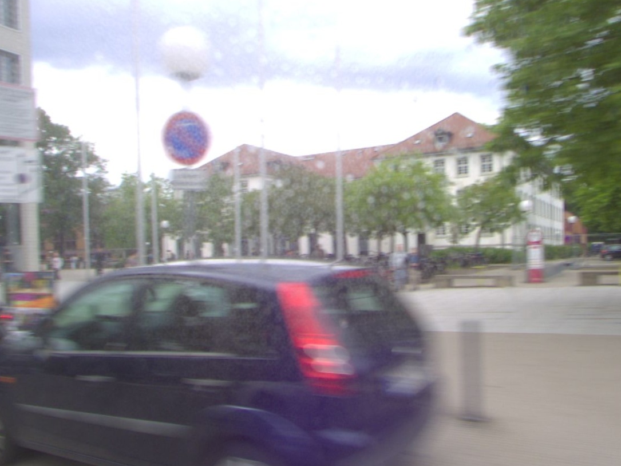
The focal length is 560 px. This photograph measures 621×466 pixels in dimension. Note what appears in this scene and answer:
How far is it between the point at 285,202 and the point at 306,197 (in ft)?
3.66

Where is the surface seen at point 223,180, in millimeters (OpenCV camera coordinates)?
(-5074, -2916, 33391)

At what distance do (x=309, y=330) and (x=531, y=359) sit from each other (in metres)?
5.52

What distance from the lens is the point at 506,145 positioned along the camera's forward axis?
47.0 feet

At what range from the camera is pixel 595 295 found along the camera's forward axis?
16.2 meters

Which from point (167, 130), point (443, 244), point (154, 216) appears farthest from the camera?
point (443, 244)

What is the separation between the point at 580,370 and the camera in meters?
6.51

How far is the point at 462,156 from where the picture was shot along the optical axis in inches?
2318

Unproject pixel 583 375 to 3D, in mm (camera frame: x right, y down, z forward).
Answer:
(3114, 1558, 6237)

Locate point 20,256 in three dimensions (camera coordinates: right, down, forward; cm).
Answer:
(-1788, 141, 3514)

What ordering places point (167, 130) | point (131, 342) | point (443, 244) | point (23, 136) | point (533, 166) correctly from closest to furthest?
point (131, 342) < point (167, 130) < point (23, 136) < point (533, 166) < point (443, 244)

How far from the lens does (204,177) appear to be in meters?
6.30

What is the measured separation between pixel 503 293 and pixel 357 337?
1741 centimetres

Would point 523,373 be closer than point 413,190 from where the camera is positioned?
Yes

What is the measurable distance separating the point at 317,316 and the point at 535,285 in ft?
71.0

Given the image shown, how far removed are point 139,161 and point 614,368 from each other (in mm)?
11835

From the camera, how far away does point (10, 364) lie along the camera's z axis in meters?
3.96

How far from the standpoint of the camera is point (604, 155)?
357 inches

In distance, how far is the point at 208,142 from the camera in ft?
20.6

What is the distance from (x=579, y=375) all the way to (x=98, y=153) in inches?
3014

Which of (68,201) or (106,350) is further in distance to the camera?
(68,201)

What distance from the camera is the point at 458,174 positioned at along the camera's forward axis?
59288mm
